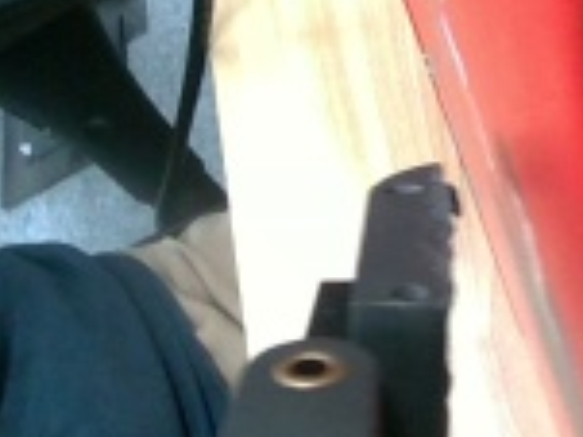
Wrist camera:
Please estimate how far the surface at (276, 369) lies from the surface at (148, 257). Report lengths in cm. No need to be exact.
Approximately 45 centimeters
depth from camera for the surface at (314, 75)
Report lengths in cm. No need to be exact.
Approximately 45 centimeters
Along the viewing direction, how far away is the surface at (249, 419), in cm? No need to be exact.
Approximately 7 centimeters
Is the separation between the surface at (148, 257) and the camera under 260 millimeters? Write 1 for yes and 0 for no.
0
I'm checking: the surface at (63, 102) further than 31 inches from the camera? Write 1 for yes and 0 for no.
0
